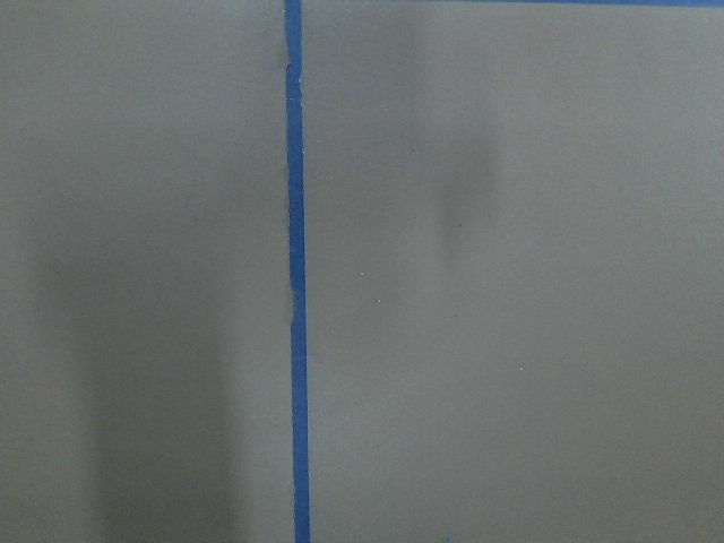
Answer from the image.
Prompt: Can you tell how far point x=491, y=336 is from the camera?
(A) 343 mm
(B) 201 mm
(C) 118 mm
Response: (A)

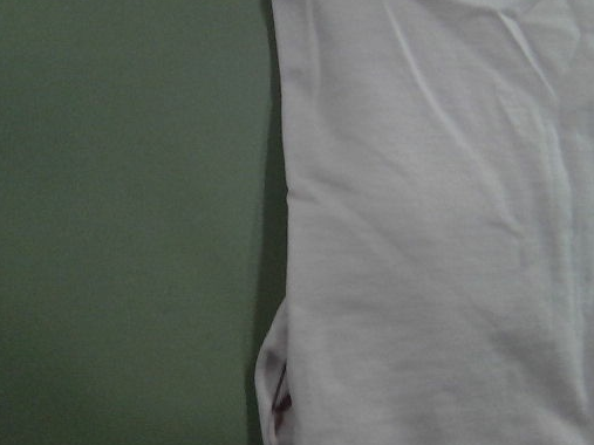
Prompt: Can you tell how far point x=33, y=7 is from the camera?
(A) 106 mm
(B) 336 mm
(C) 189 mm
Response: (C)

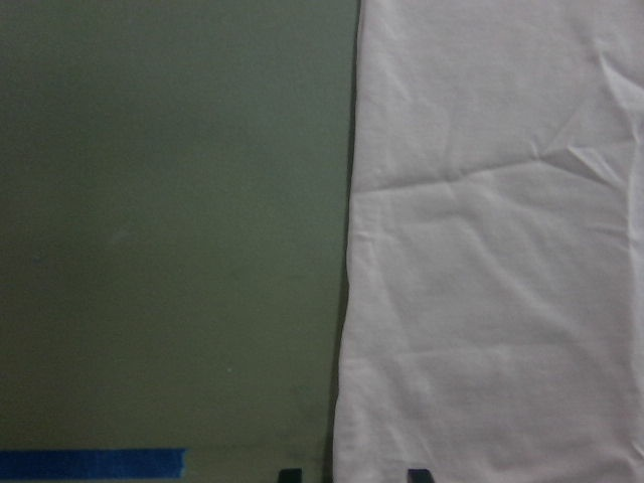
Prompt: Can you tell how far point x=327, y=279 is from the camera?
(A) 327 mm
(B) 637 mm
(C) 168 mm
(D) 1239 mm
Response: (C)

